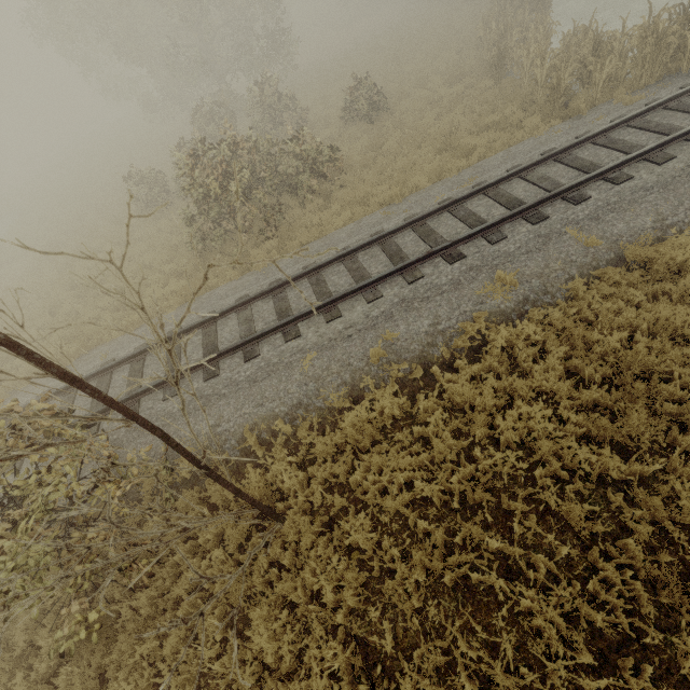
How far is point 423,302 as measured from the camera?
7.55m

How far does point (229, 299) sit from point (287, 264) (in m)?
1.97

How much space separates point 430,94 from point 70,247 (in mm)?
19627

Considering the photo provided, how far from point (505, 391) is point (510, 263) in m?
3.01

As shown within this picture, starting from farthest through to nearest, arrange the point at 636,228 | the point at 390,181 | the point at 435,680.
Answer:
1. the point at 390,181
2. the point at 636,228
3. the point at 435,680

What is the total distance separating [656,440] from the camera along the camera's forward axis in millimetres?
5086

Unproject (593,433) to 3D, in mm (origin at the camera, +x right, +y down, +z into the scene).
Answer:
(3686, 1319, 5117)

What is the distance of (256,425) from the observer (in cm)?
700

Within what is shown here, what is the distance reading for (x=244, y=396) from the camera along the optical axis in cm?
746

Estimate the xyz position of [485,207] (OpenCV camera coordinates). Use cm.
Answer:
(357, -349, 877)

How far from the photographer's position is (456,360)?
21.4ft

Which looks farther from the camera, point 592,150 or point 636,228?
point 592,150

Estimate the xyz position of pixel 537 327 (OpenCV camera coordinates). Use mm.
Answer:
(3676, -340, 6590)

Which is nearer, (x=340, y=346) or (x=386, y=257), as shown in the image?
(x=340, y=346)

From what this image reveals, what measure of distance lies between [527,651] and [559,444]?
258cm

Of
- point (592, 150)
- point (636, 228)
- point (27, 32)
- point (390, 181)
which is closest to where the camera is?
point (636, 228)

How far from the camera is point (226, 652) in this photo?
5.08 meters

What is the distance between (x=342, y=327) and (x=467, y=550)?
4684mm

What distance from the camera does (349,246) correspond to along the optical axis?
948cm

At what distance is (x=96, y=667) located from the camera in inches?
210

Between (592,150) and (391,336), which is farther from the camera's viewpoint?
(592,150)

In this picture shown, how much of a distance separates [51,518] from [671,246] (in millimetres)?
11945
